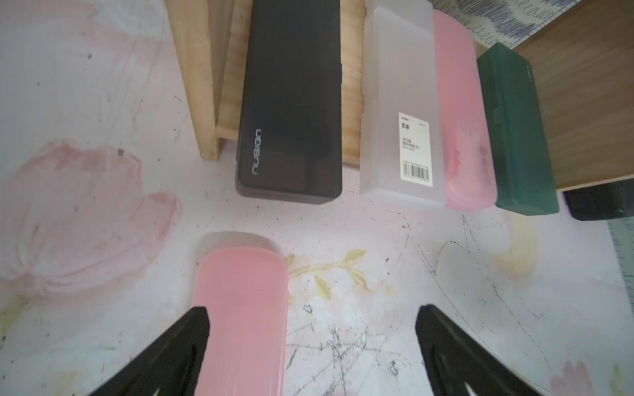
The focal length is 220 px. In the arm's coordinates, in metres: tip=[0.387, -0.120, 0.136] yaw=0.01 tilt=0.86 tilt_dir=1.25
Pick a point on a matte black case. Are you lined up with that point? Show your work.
Matte black case: at (289, 141)
Going straight down, the gripper lands at: (268, 295)
Gap right in the image ≈ -0.007 m (measured parallel to the ground, though from here the point appears right of the landing spot)
Gap up in the image ≈ 0.093 m
Image right, in the arm's axes = (cos(yaw), sin(yaw)) = (cos(0.01), sin(0.01)) = (1.000, 0.010)
Image up, in the arm's axes = (-sin(yaw), cos(yaw)) = (-0.010, 1.000)
Move = gap right * image right + gap up * image up = -0.007 * (1.000, 0.010) + 0.093 * (-0.010, 1.000) = (-0.008, 0.093) m
New position = tip + move = (0.387, -0.120) + (-0.008, 0.093) = (0.379, -0.027) m
Distance to move = sqrt((-0.008)^2 + 0.093^2) = 0.093 m
Lined up (within 0.02 m)? 0.093 >= 0.02, so no
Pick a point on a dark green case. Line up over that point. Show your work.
Dark green case: at (527, 194)
Going straight down, the gripper lands at: (268, 295)
Gap right in the image ≈ 0.252 m
Gap up in the image ≈ 0.090 m
Image right, in the arm's axes = (cos(yaw), sin(yaw)) = (cos(0.01), sin(0.01)) = (1.000, 0.010)
Image up, in the arm's axes = (-sin(yaw), cos(yaw)) = (-0.010, 1.000)
Move = gap right * image right + gap up * image up = 0.252 * (1.000, 0.010) + 0.090 * (-0.010, 1.000) = (0.251, 0.093) m
New position = tip + move = (0.387, -0.120) + (0.251, 0.093) = (0.638, -0.027) m
Distance to move = sqrt(0.251^2 + 0.093^2) = 0.268 m
Lined up already (within 0.02 m)? 0.268 >= 0.02, so no
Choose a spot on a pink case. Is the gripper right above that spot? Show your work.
Pink case: at (470, 176)
Going straight down, the gripper lands at: (268, 295)
Gap right in the image ≈ 0.170 m
Gap up in the image ≈ 0.098 m
Image right, in the arm's axes = (cos(yaw), sin(yaw)) = (cos(0.01), sin(0.01)) = (1.000, 0.010)
Image up, in the arm's axes = (-sin(yaw), cos(yaw)) = (-0.010, 1.000)
Move = gap right * image right + gap up * image up = 0.170 * (1.000, 0.010) + 0.098 * (-0.010, 1.000) = (0.169, 0.100) m
New position = tip + move = (0.387, -0.120) + (0.169, 0.100) = (0.556, -0.020) m
Distance to move = sqrt(0.169^2 + 0.100^2) = 0.196 m
Lined up (within 0.02 m)? 0.196 >= 0.02, so no
